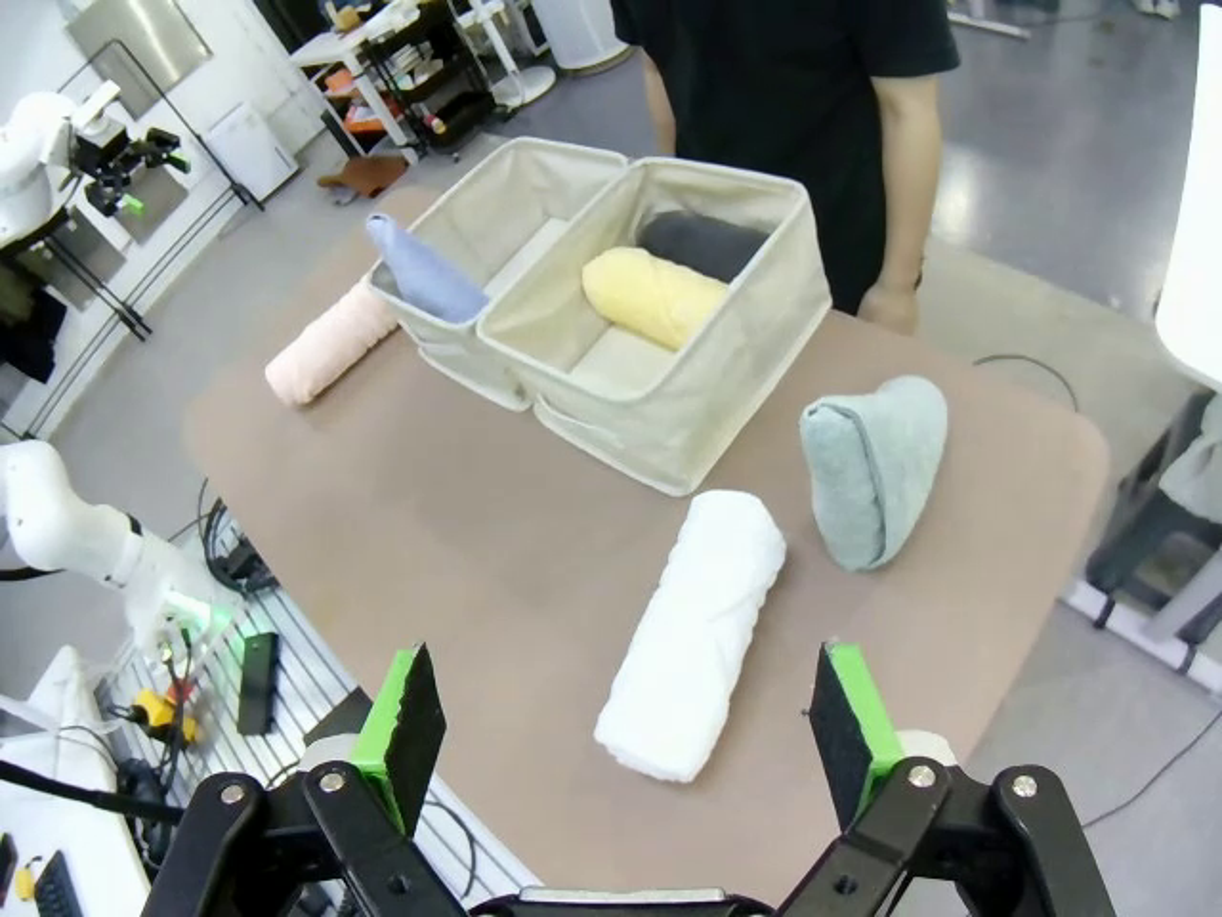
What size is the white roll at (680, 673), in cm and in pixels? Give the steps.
True span ~ 21.9 cm
Edge pixels: (639, 771), (755, 499)
Apparent span = sqrt((755 - 639)**2 + (771 - 499)**2) = 296 px
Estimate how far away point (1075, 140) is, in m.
1.838
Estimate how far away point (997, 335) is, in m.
1.597
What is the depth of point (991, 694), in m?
0.452
